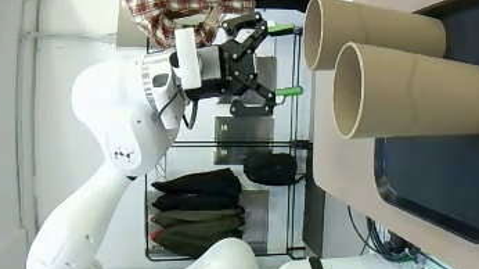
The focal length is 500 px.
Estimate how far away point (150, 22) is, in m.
2.159
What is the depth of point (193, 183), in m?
3.957
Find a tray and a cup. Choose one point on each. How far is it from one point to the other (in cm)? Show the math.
Tray: pixel (453, 180), depth ~ 56.4 cm
Cup: pixel (391, 93), depth ~ 40.8 cm
Difference in the image plane ~ 11.8 cm
Depth difference = 56.4 - 40.8 = 15.6 cm
Total distance = sqrt(difference in the image plane**2 + depth difference**2) = sqrt(11.8**2 + 15.6**2) = 19.6 cm
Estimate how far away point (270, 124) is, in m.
4.198
